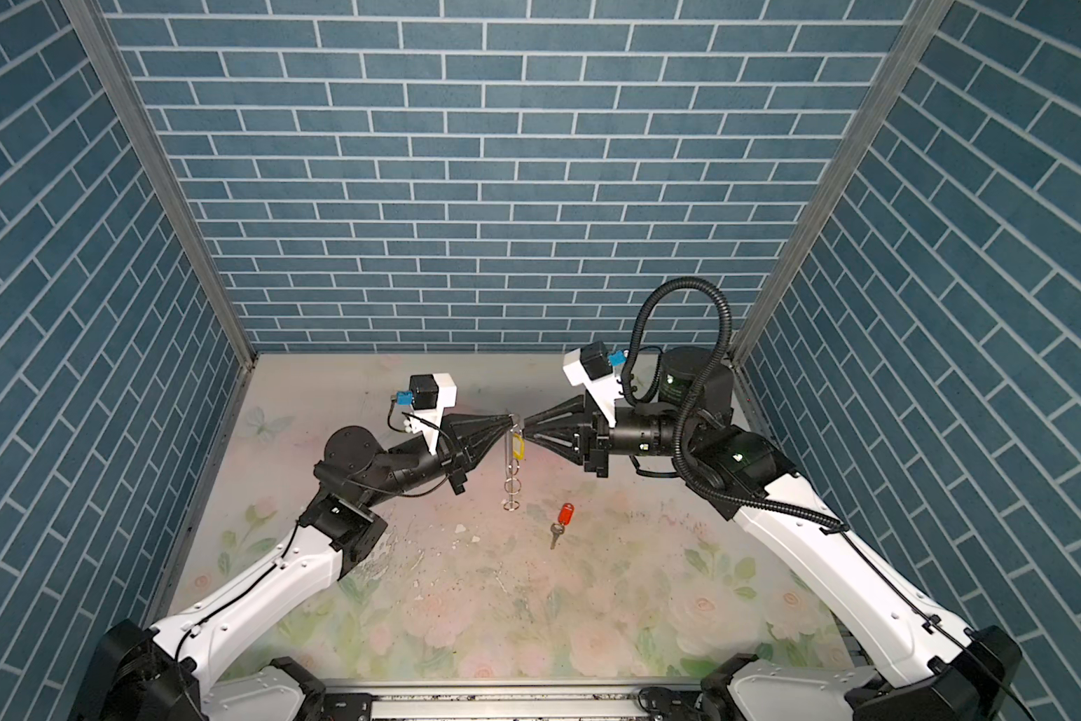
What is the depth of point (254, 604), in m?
0.477
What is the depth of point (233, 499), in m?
0.985
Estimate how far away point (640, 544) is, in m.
0.932
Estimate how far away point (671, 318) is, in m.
1.198
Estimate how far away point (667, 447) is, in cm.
57.6
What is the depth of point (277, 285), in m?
1.122
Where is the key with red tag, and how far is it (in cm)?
(566, 513), 96.6 cm
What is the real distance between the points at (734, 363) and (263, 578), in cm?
118.3
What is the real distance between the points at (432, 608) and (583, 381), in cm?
51.0
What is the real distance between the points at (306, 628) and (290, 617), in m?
0.033
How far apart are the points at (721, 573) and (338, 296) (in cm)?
93.6
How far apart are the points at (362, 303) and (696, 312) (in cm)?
76.3
